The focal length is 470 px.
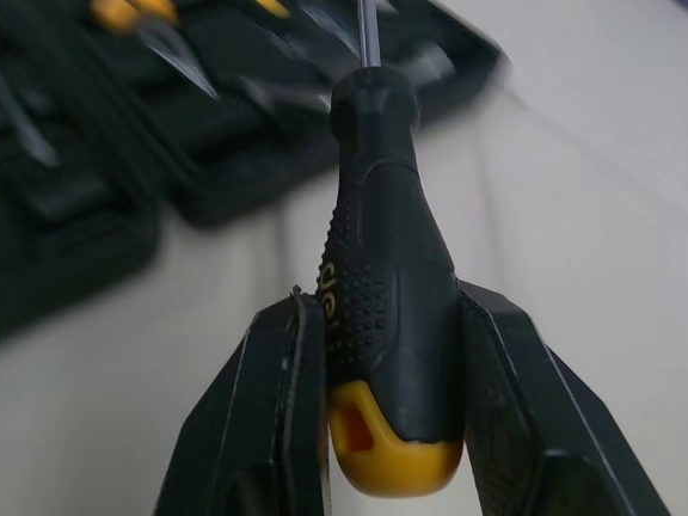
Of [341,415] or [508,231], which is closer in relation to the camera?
[341,415]

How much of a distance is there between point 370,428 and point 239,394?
0.022 meters

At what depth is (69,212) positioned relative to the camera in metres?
0.173

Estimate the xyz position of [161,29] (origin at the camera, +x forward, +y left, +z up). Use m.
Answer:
(0.240, 0.094, 0.118)

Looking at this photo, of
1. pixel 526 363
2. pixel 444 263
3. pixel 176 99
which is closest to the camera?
pixel 526 363

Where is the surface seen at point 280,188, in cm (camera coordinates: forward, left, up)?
(19.7, 2.7, 2.9)

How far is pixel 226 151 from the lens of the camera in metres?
0.197

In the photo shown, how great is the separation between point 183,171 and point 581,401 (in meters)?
0.164

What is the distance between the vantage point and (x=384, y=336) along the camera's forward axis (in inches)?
3.06

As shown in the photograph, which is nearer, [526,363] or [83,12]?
[526,363]

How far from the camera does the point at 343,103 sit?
112 mm

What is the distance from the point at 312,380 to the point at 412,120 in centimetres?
6.9

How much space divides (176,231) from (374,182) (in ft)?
0.387

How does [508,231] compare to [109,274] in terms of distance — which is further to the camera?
[508,231]

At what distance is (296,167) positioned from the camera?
20.1 centimetres

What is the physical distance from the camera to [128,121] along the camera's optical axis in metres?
0.197

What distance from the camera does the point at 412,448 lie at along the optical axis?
7.2 centimetres

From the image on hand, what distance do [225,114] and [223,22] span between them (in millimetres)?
76

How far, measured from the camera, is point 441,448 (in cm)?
7.3

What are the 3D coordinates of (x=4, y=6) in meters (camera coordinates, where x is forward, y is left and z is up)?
(0.233, 0.169, 0.125)

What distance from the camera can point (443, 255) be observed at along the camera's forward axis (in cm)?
8.8

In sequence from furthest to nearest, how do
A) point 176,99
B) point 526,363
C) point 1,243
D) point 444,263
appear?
point 176,99
point 1,243
point 444,263
point 526,363

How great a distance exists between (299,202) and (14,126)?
0.120 m
